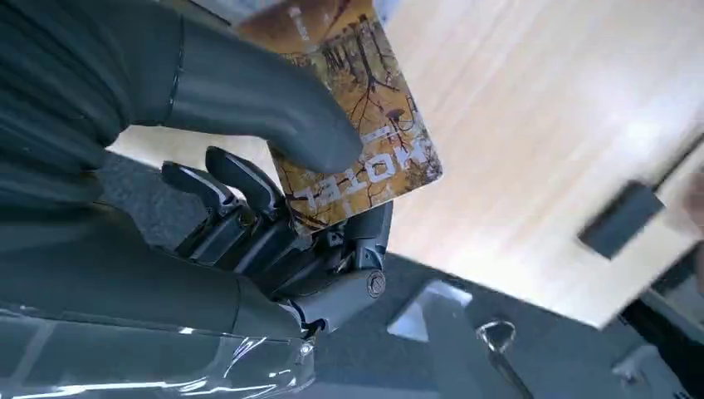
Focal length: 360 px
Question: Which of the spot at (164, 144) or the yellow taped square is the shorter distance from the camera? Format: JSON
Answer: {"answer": null}

Question: In terms of distance from the camera, by what margin does the spot at (680, 220) exceed the brown hotel card at pixel (365, 132) (inches)? Format: JSON
Answer: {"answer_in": 10.5}

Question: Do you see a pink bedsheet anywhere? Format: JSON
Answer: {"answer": false}

Question: What's the depth to the spot at (611, 29) (inches)? Format: JSON
Answer: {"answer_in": 8.9}

